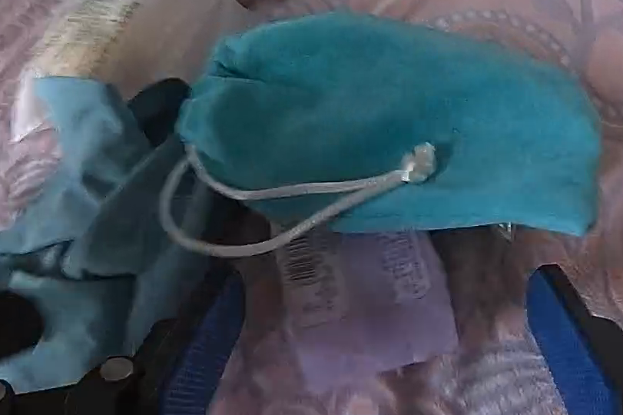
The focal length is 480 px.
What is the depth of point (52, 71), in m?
0.138
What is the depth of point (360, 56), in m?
0.132
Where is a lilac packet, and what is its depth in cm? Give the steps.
Pixel: (366, 303)
Edge pixels: (287, 320), (444, 277)
Apparent size = √((444 − 287)² + (320 − 277)²) = 163 px
Actual size ≈ 4.0 cm
Distance = focal length × actual size / apparent size = 480 × 4.0 / 163 = 11.8 cm
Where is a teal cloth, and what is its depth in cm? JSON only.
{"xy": [327, 94], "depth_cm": 13.2}
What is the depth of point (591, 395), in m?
0.072
